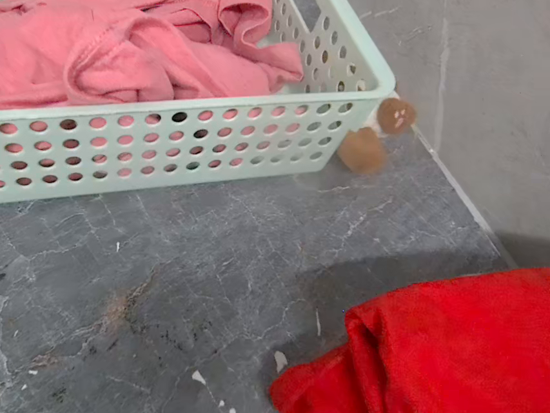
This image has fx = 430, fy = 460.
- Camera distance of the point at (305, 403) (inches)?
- 8.9 in.
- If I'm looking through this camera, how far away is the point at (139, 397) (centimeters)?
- 21.7 cm.
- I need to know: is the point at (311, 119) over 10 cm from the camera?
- Yep.
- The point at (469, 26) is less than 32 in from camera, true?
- Yep.
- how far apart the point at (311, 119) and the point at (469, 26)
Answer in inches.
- 8.4 in.
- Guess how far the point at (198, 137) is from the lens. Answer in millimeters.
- 251 mm.
